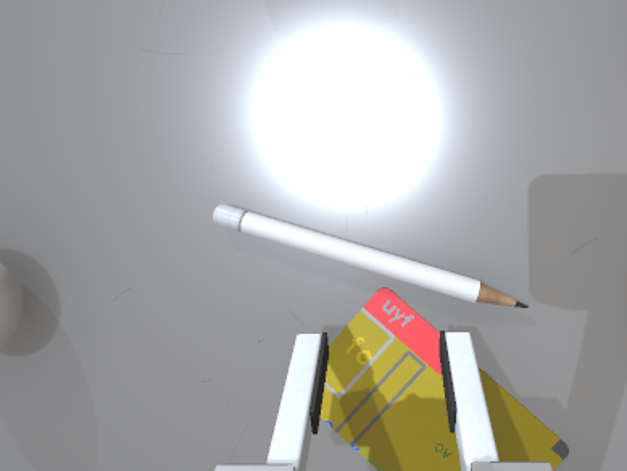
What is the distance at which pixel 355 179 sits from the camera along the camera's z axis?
160 mm

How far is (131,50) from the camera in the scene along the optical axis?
178 mm

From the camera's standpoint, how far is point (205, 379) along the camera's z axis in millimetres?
187

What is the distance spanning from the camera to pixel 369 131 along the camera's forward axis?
156 millimetres

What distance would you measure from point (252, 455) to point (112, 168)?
0.122m

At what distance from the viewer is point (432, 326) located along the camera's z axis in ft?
0.521

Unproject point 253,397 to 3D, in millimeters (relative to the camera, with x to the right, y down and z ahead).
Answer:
(-21, 61, 183)

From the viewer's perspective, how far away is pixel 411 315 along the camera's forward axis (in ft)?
0.524

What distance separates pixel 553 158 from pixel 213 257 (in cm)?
12.6

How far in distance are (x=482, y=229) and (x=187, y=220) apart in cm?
10.8

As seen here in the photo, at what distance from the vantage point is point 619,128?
13.2 centimetres

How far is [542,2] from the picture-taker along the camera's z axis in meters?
0.134

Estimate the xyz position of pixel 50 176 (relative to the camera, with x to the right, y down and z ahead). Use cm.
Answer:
(-10.0, -2.4, 19.4)

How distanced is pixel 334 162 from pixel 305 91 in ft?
0.089
